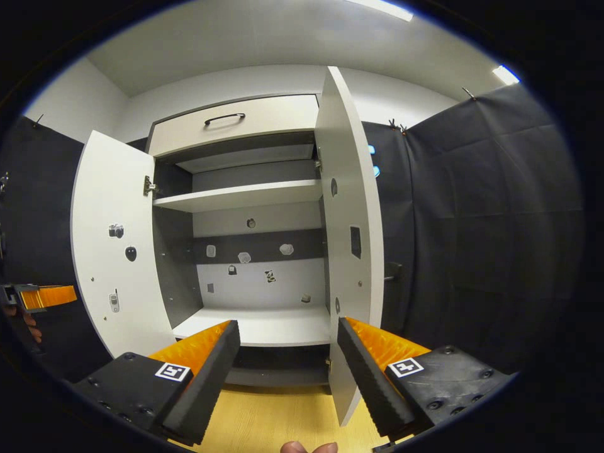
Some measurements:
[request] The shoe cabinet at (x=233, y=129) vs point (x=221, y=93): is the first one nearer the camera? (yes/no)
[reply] yes
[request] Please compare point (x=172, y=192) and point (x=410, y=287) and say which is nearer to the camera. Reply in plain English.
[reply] It looks like point (x=172, y=192) is nearer.
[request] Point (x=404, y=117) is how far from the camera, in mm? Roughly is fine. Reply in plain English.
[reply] Approximately 1181 mm.
